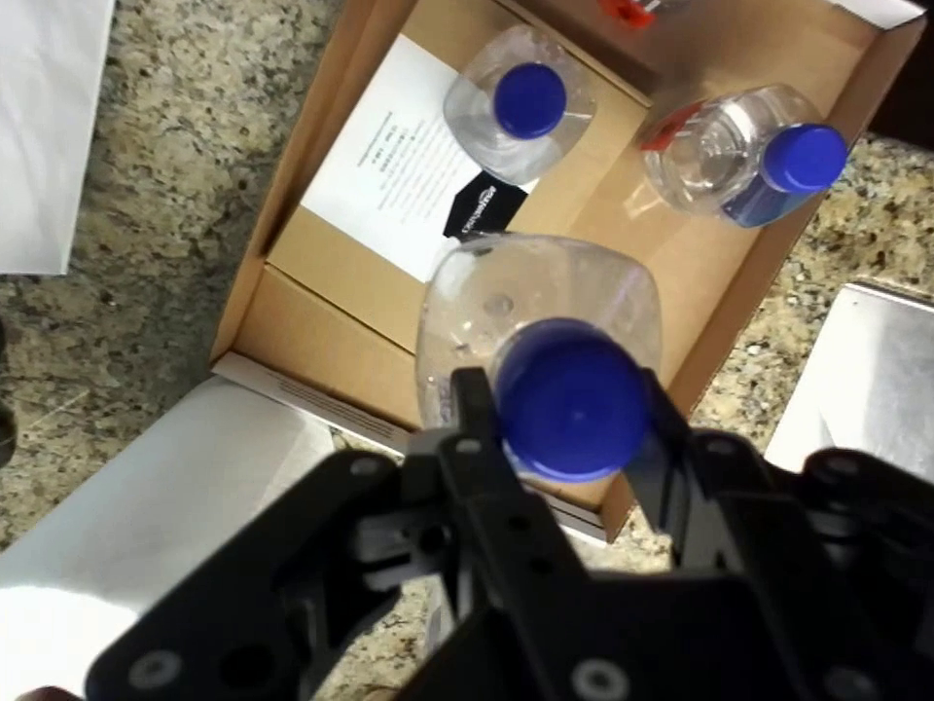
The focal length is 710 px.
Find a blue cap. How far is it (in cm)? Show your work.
Location: (530, 93)
Endpoints: (530, 63), (530, 138)
Size in pixels = 138 - 63 = 75 px
True size ≈ 3.0 cm
Depth = focal length * true size / size in pixels = 710 * 3.0 / 75 = 28.4 cm
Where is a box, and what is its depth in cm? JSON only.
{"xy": [734, 45], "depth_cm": 47.4}
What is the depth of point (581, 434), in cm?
14.7
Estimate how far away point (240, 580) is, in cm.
9.4
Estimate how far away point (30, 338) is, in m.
0.554
